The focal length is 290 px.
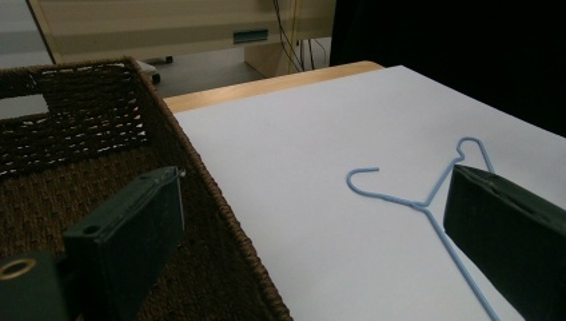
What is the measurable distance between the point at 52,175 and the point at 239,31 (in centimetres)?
138.2

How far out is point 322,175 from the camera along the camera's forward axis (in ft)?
1.237

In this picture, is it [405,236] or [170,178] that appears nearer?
[170,178]

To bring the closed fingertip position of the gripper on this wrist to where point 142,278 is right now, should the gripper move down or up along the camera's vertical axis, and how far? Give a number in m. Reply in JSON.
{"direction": "down", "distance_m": 0.022}

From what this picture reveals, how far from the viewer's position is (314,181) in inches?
14.43

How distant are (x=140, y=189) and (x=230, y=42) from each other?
5.255ft

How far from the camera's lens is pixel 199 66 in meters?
2.093

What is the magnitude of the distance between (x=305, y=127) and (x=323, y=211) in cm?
17.4

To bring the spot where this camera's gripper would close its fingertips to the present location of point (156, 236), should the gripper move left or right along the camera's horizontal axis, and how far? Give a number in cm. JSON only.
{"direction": "left", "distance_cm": 4.4}

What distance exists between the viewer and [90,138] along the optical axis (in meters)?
0.346

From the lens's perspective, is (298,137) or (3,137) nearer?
(3,137)

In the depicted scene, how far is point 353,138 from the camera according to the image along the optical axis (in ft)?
1.473

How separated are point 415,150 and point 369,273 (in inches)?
9.38

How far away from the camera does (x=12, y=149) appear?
307 mm

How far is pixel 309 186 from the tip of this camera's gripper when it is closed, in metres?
0.247

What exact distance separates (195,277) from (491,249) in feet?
0.765

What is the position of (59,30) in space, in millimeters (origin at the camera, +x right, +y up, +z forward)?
(-872, 508, 1120)

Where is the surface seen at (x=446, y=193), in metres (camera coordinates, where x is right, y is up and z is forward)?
(0.209, -0.042, 0.369)

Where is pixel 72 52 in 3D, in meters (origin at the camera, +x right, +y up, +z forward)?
(-0.865, 0.443, 1.180)

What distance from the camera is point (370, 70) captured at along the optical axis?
72.0cm

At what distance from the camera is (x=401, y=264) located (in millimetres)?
284

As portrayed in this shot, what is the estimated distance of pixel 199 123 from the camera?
1.467ft

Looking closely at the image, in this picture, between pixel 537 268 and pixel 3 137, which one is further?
pixel 3 137

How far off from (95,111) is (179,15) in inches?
46.97

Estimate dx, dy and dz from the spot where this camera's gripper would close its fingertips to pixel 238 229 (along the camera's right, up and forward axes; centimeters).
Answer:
(-3.4, -3.0, 4.4)

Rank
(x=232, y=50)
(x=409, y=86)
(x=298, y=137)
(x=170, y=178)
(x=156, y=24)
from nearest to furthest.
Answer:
1. (x=170, y=178)
2. (x=298, y=137)
3. (x=409, y=86)
4. (x=156, y=24)
5. (x=232, y=50)

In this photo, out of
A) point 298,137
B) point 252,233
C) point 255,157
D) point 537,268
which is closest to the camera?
point 537,268
